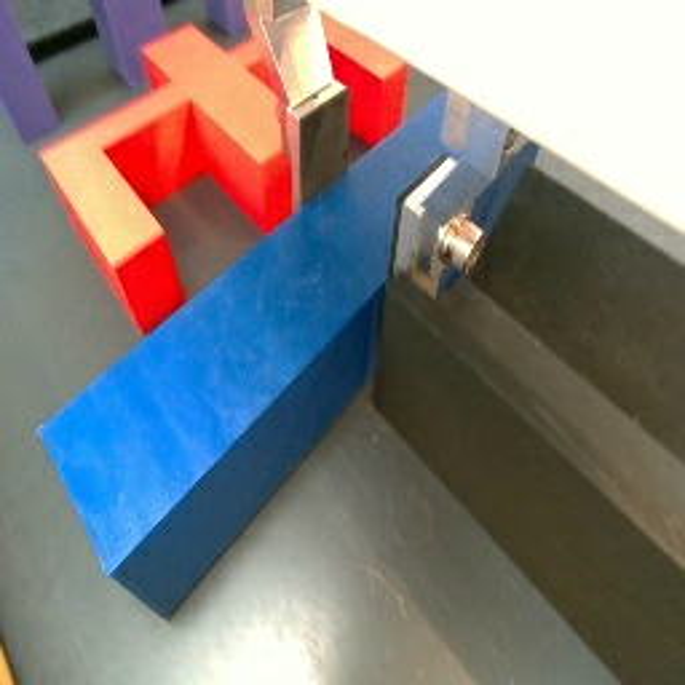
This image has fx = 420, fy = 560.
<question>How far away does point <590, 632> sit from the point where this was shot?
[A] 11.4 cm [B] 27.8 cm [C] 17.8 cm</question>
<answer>[A]</answer>
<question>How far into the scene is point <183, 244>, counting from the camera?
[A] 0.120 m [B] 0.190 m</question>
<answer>[B]</answer>
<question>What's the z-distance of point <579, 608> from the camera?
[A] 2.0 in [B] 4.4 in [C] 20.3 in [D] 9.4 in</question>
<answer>[B]</answer>
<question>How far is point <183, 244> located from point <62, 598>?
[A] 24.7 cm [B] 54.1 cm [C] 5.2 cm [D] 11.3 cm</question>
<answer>[D]</answer>
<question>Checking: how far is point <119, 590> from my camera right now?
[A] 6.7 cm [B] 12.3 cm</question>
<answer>[B]</answer>
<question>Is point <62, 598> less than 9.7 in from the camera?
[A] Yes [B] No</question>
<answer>[A]</answer>
